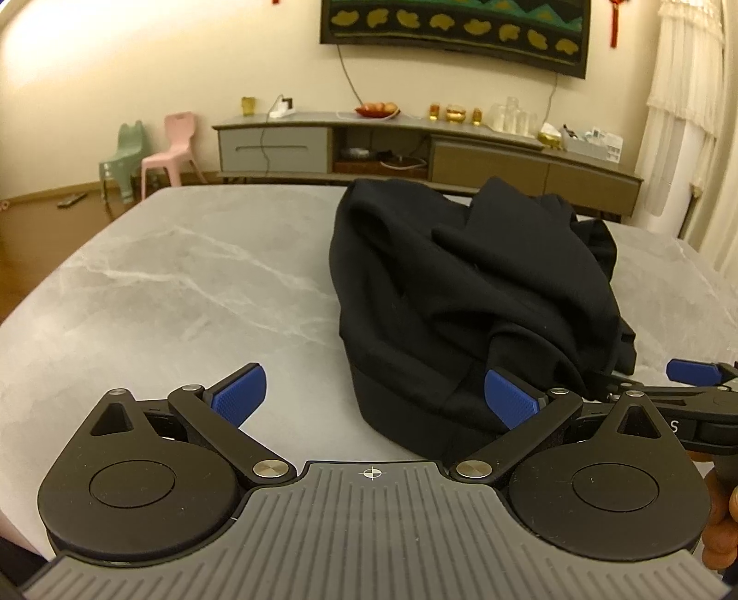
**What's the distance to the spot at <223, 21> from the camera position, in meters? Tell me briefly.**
Around 1.47 m.

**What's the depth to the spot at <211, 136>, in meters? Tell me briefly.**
Estimated at 1.94 m.

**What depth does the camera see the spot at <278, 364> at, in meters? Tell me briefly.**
About 0.31 m from the camera.

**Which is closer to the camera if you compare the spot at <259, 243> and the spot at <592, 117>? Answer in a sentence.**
The closer one is the spot at <259, 243>.

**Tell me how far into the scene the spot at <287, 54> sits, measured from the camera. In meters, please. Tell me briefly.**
Around 1.61 m.

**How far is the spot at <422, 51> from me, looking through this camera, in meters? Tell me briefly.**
1.55 m.

